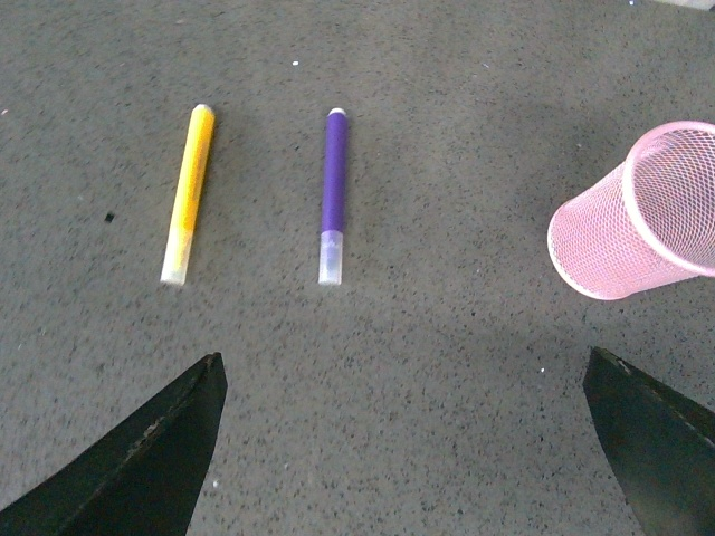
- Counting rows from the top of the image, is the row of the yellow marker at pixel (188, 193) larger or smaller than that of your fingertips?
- Smaller.
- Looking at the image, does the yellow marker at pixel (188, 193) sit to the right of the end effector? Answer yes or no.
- No.
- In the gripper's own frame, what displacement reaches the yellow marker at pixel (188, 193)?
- Left: 12.4 centimeters, then down: 3.5 centimeters, then forward: 21.4 centimeters.
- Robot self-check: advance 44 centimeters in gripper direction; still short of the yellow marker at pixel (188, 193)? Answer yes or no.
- No.
